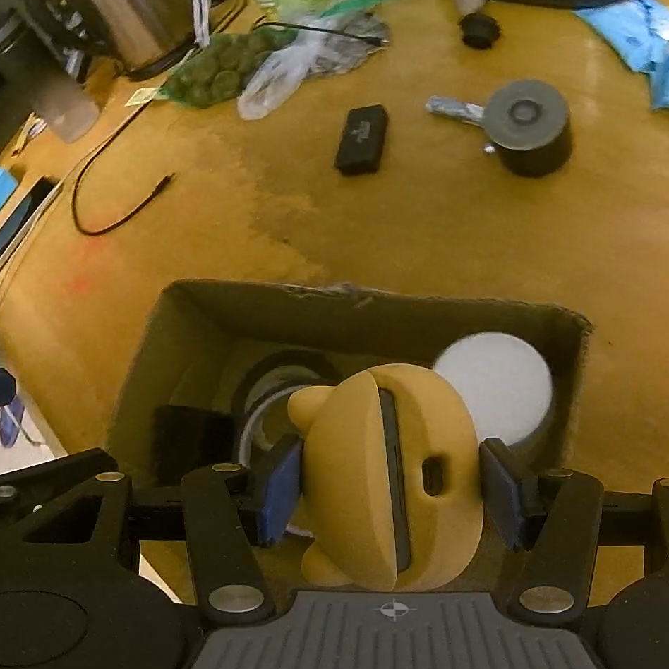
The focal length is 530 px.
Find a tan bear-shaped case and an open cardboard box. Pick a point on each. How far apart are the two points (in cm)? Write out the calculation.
Tan bear-shaped case: at (392, 479), depth ≈ 11.8 cm
Open cardboard box: at (231, 303), depth ≈ 29.4 cm
Gap in the image plane ≈ 10.4 cm
Depth gap = 29.4 − 11.8 = 17.6 cm
Distance = √(gap in the image plane² + depth gap²) = √(10.4² + 17.6²) = 20.4 cm
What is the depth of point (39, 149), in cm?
65.0
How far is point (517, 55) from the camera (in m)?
0.420
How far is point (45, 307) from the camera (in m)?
0.446
